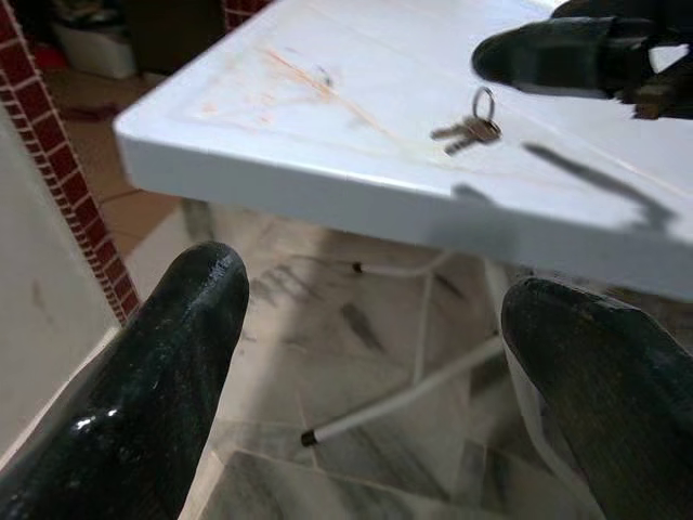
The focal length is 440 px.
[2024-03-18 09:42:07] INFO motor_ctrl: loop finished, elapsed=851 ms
Query: What distance is the keys seen at (468, 129) from the camera at?
Result: Around 31.8 centimeters.
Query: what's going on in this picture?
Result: a gripper with dark, shiny fingers is in front of a white table with a small bunch of keys on it, above a marble-look tiled floor.
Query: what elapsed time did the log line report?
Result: 851 ms
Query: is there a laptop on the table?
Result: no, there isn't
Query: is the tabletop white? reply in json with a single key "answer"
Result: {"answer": "yes"}
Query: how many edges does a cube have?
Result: 12 edges
